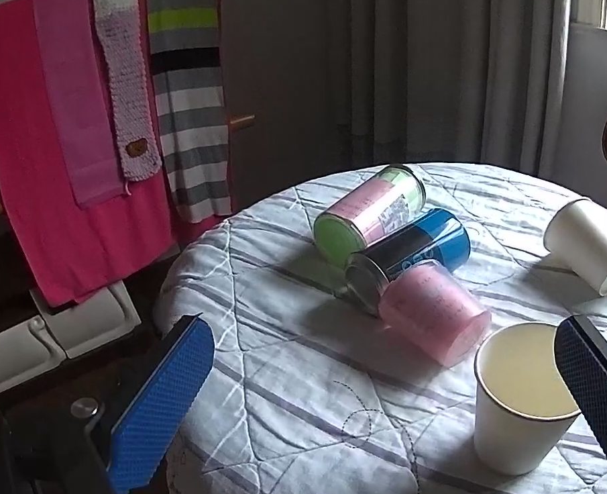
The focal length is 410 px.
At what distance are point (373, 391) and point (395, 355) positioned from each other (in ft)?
0.131

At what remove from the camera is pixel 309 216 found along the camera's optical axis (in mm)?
503

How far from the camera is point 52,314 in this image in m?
1.024

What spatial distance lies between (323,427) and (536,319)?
205 mm

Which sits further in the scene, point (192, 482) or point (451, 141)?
point (451, 141)

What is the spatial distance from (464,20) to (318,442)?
1000mm

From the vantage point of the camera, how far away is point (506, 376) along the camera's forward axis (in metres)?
0.220

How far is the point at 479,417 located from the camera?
0.206 meters

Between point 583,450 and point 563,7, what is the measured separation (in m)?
0.868

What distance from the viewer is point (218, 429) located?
0.276 meters

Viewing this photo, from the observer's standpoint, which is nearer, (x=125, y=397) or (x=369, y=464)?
(x=125, y=397)

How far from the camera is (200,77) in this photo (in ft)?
3.331

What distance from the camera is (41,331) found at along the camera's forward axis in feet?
3.359

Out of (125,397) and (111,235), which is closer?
(125,397)

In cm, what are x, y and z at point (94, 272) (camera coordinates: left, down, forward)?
(58.3, 8.2, 104.4)

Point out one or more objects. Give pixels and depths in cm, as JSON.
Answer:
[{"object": "round worktop", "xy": [284, 402], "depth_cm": 29.1}]

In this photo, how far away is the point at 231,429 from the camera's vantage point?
0.274 metres

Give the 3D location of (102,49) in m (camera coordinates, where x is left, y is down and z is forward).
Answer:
(0.518, -0.456, 0.848)
